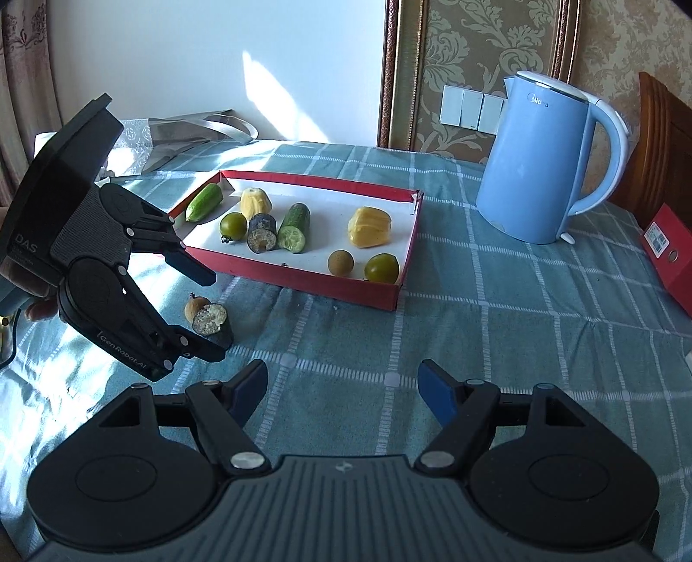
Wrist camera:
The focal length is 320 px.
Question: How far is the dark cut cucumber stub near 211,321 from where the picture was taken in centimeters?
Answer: From where the picture was taken, the dark cut cucumber stub near 211,321 is about 26.6 centimetres away.

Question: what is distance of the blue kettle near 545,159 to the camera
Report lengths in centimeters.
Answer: From the lens, the blue kettle near 545,159 is about 33.5 centimetres away.

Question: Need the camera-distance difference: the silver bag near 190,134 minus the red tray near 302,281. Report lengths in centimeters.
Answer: Subtracting the depth of the red tray near 302,281 from that of the silver bag near 190,134 gives 35.9 centimetres.

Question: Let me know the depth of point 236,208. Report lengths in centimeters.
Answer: In camera coordinates, point 236,208 has a depth of 44.0 centimetres.

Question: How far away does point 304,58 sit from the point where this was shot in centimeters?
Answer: From the viewpoint of this photo, point 304,58 is 63.4 centimetres away.

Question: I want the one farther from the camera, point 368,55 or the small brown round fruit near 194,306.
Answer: Of point 368,55 and the small brown round fruit near 194,306, the one sitting further away is point 368,55.

